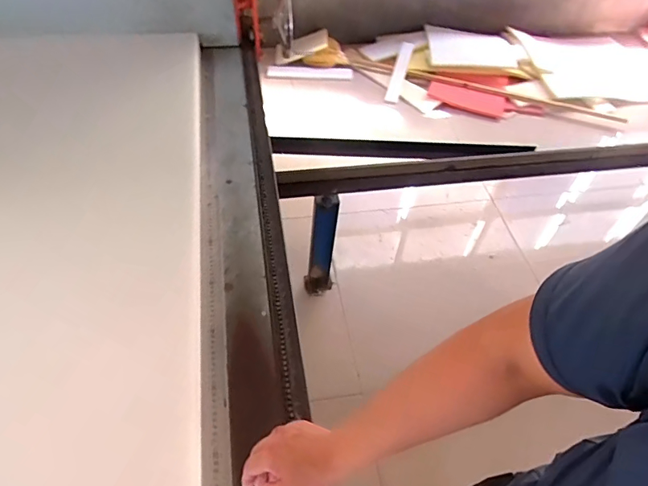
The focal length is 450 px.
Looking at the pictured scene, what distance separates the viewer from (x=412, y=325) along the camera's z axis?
5.494ft

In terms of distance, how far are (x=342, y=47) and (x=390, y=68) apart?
0.311 meters

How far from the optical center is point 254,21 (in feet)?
4.325

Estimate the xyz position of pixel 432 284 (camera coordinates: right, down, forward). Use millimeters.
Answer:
(421, 161, 1742)

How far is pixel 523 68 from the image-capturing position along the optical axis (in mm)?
2561

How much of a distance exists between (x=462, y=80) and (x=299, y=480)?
2.472 metres

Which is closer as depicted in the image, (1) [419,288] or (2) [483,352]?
(2) [483,352]

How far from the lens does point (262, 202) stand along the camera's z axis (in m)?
0.965

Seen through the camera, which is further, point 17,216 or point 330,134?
point 330,134

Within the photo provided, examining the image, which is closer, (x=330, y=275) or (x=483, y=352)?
(x=483, y=352)

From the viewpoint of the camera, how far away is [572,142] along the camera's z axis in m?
2.518

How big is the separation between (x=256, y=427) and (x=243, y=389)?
0.268 feet

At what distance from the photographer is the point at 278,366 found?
746 mm

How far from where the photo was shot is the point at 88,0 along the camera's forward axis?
3.830 ft

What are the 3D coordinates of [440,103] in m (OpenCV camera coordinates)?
(0.639, -0.762, 2.446)

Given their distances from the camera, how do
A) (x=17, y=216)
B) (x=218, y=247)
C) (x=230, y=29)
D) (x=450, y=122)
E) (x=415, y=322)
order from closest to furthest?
1. (x=218, y=247)
2. (x=17, y=216)
3. (x=230, y=29)
4. (x=415, y=322)
5. (x=450, y=122)

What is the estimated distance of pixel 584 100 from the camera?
2451 mm

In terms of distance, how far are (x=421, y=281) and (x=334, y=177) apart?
2.104 ft

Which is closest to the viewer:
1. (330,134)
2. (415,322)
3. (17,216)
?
(17,216)

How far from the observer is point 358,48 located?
263.3 cm

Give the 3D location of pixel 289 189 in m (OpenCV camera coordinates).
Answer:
(-0.101, -0.155, 1.298)

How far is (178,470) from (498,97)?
7.564 feet

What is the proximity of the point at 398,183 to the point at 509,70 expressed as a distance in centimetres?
169.0
